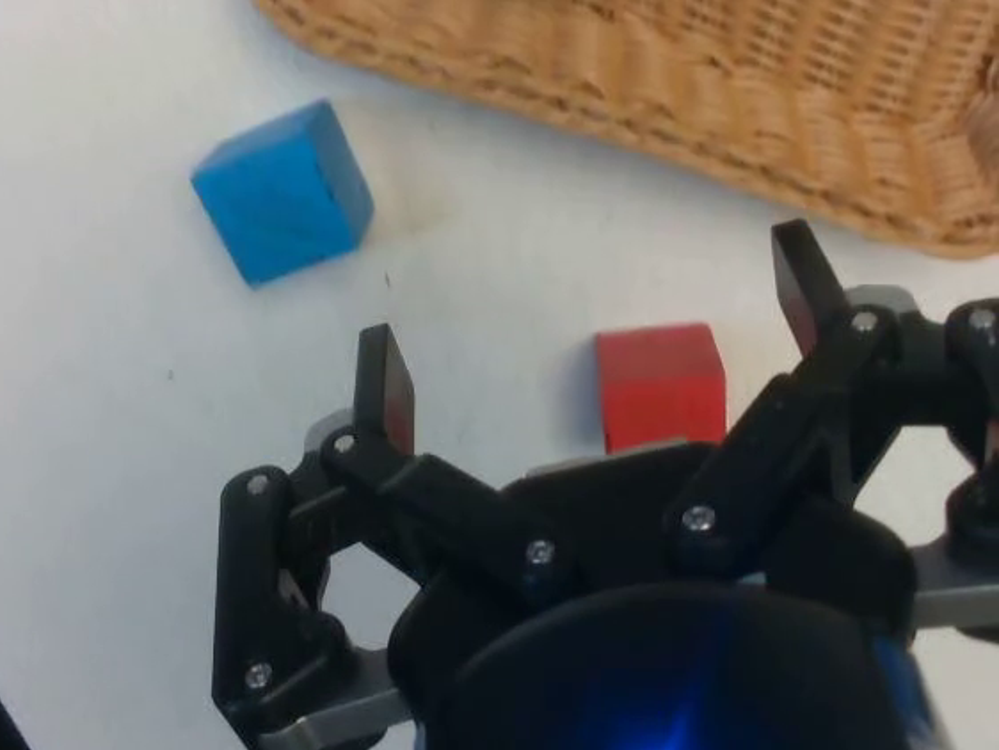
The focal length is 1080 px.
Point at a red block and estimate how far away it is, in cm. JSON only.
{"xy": [662, 384], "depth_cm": 43.0}
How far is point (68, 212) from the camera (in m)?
0.464
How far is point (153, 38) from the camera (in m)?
0.424
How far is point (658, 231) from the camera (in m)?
0.449
